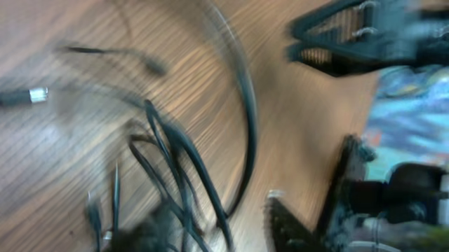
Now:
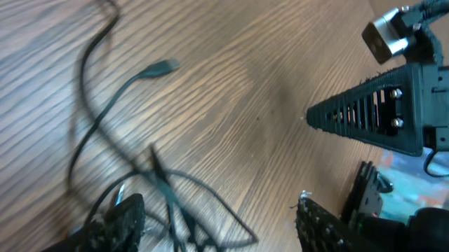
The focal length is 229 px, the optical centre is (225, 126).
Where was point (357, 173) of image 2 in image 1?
[342, 145]
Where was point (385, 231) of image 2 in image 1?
[368, 188]
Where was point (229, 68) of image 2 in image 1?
[217, 55]
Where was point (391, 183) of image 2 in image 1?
[374, 151]
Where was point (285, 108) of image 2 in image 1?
[270, 88]
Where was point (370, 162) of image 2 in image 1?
[354, 134]
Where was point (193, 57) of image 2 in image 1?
[185, 47]
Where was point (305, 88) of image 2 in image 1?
[288, 70]
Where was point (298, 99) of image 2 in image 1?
[282, 80]
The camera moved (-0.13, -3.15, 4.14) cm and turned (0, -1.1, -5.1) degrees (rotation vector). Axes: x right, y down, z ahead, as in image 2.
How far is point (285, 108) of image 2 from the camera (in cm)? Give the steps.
In image 1: (270, 88)
Lens distortion: small
Corrected for the turn = (270, 88) rotated by (0, 1.1, 5.1) degrees = (278, 92)
Parallax in y = 92 − 108 = -16 px
Pixels from centre = 92 − 126 = -34 px
Depth = (focal length × move down − pixels from centre × move ahead) / parallax = (229 × (-3.15) − (-34) × 4.14) / (-16) = (-721.35 − (-140.76)) / (-16) = -580.59 / (-16) = 36.3 cm
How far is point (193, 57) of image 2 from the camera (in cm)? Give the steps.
In image 1: (185, 47)
Lens distortion: small
Corrected for the turn = (185, 47) rotated by (0, 1.1, 5.1) degrees = (197, 44)
Parallax in y = 44 − 57 = -13 px
Pixels from centre = 44 − 126 = -82 px
Depth = (focal length × move down − pixels from centre × move ahead) / parallax = (229 × (-3.15) − (-82) × 4.14) / (-13) = (-721.35 − (-339.48)) / (-13) = -381.87 / (-13) = 29.4 cm
